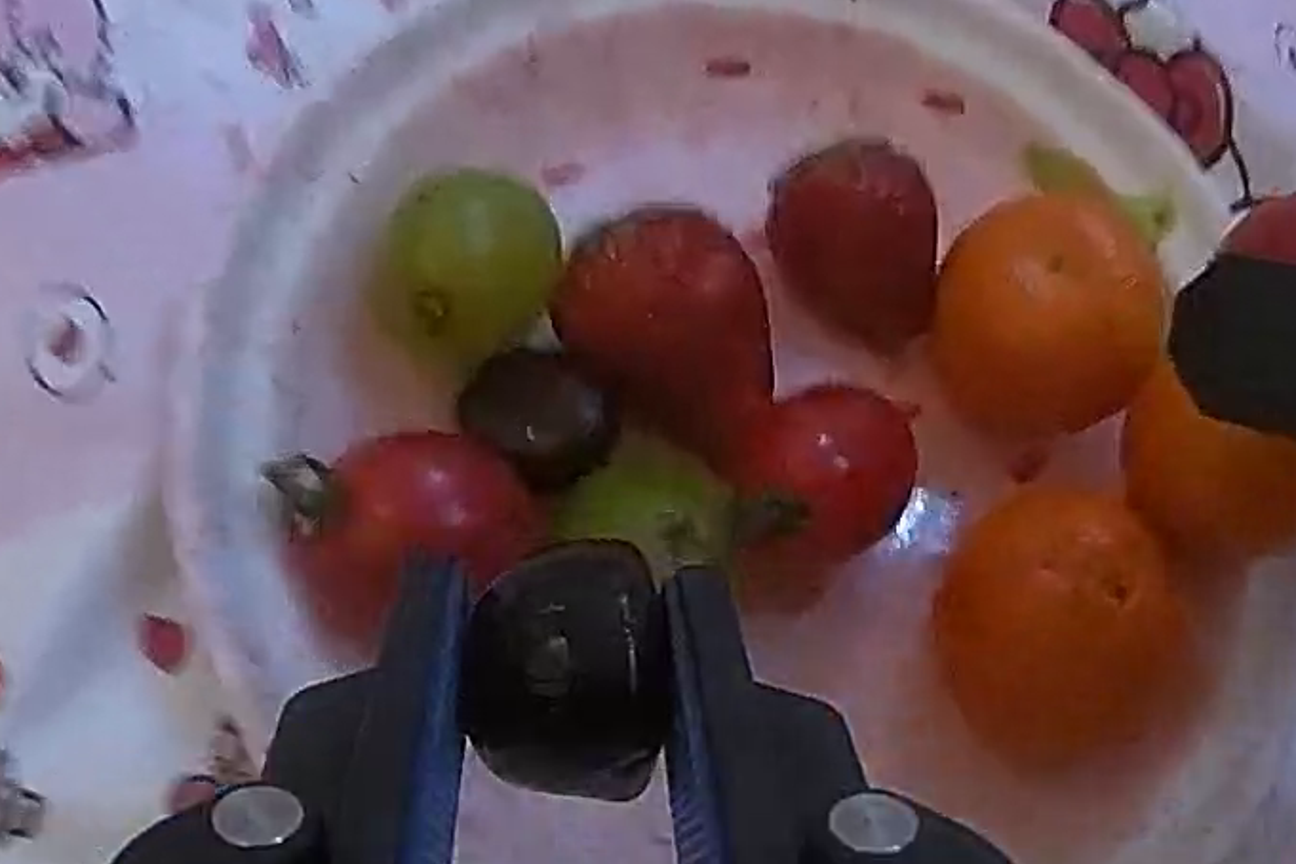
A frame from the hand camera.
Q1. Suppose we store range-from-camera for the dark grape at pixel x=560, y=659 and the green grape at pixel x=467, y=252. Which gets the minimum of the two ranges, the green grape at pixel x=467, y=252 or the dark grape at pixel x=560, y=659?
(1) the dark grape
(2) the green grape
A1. 1

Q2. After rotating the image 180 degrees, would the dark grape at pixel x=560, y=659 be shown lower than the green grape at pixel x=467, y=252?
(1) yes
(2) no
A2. 2

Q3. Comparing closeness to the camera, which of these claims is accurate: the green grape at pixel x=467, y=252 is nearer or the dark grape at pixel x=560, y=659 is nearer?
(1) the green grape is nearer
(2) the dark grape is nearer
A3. 2

